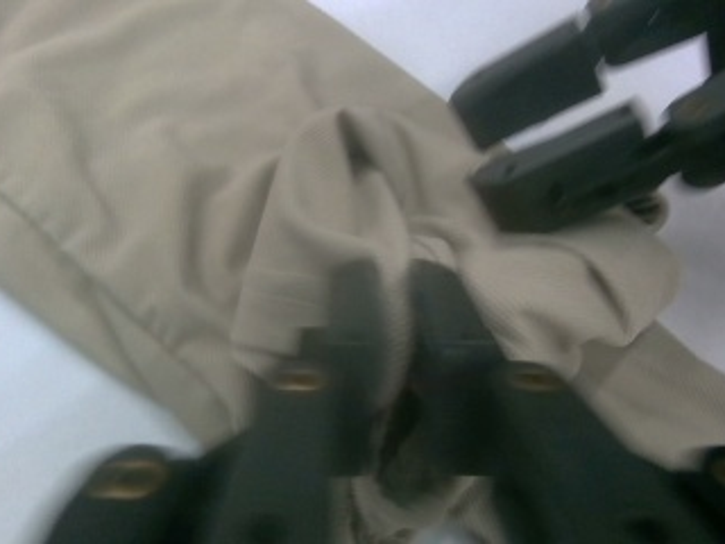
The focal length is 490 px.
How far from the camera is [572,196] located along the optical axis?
0.410 feet

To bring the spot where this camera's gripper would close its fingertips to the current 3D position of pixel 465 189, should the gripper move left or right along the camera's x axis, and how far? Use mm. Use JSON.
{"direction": "right", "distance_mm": 24}

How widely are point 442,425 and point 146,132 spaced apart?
0.526 ft

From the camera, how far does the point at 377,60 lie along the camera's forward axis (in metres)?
0.22

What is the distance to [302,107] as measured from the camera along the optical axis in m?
0.20

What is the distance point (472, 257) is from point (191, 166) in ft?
0.35

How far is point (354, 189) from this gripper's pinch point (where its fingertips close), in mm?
34

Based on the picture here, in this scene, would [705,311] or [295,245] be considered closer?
[295,245]

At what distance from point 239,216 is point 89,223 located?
4.9 centimetres

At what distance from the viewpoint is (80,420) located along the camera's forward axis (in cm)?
12.9

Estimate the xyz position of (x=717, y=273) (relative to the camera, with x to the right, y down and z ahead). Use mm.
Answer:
(133, 0, 190)

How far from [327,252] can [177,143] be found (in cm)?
10.3

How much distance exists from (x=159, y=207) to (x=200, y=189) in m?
0.01

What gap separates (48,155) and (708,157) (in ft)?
0.67

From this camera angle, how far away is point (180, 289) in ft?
0.43

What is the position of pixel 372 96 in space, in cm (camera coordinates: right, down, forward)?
(0.4, -7.4, 20.9)

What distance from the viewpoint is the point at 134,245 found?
0.15 meters

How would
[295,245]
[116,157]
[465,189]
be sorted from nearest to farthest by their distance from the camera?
[295,245]
[465,189]
[116,157]

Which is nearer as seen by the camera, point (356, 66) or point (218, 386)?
point (218, 386)

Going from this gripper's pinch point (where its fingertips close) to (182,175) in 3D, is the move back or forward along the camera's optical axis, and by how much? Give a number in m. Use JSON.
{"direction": "forward", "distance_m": 0.055}

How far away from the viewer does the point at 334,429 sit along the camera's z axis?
6.4 centimetres

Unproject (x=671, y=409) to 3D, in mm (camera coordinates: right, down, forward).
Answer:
(83, 37, 135)

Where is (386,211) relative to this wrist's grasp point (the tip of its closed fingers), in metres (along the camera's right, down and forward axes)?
(0.001, -0.023, 0.012)

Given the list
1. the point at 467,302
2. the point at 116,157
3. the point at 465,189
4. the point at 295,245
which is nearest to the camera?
the point at 467,302

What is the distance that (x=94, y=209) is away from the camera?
0.521 feet

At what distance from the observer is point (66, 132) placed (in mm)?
176

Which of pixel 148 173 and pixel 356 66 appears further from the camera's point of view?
pixel 356 66
